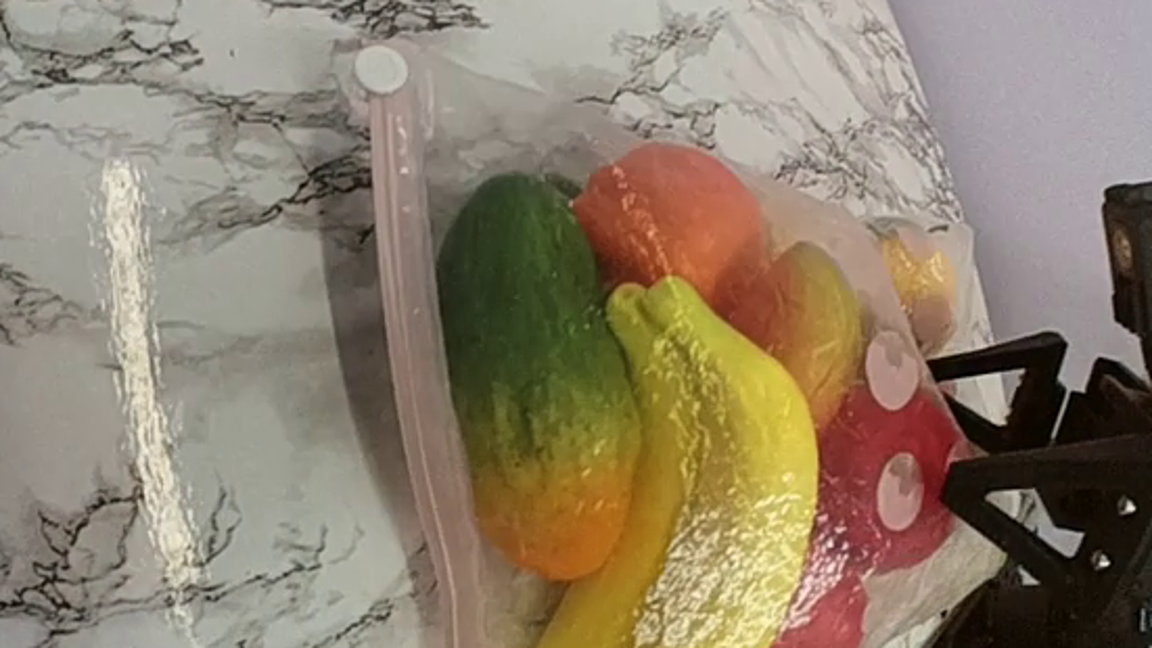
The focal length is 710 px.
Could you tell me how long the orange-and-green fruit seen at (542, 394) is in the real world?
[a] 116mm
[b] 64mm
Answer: a
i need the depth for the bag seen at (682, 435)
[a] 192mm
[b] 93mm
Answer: a
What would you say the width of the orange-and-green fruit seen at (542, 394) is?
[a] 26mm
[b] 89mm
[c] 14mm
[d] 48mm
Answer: d
